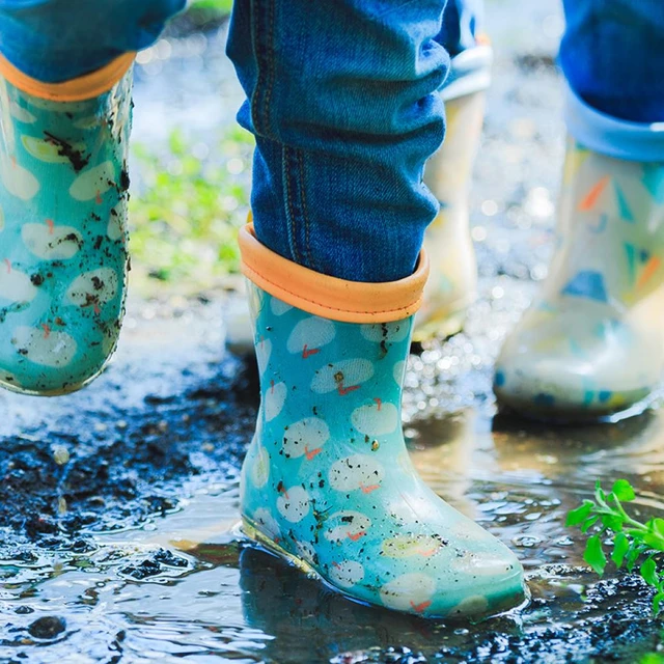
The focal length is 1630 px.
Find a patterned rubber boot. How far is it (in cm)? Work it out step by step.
Position in the image: (353, 451)
Endpoints: (250, 227), (431, 616)
Size in pixels = sqrt((431 - 250)^2 + (616 - 227)^2) = 429 px
Real size ≈ 22.7 cm
Distance from the camera = focal length * real size / size in pixels = 1630 * 22.7 / 429 = 86.2 cm
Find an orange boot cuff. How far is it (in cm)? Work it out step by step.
Position in the image: (331, 287)
Endpoints: (242, 265), (418, 306)
Size in pixels = sqrt((418 - 242)^2 + (306 - 265)^2) = 181 px
Real size ≈ 9.4 cm
Distance from the camera = focal length * real size / size in pixels = 1630 * 9.4 / 181 = 84.7 cm
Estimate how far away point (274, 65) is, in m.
0.787
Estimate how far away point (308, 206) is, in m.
0.826
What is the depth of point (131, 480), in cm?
96.8
